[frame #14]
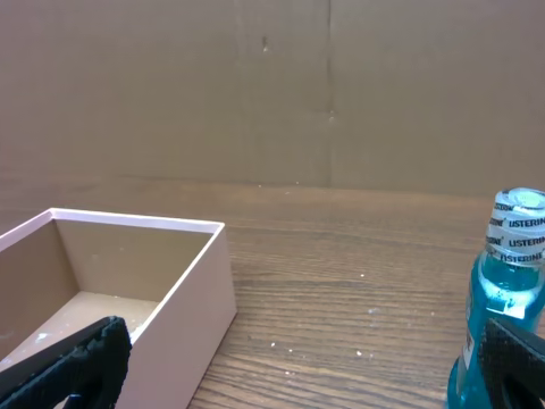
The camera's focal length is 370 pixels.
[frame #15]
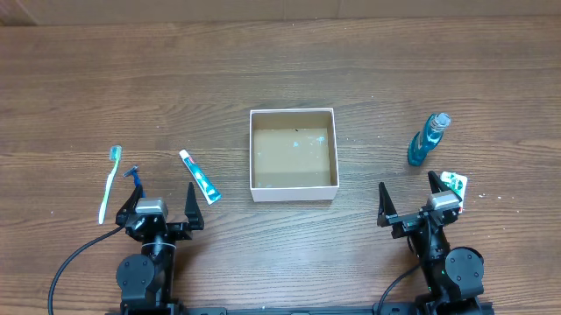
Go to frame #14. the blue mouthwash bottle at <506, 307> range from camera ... 18 centimetres.
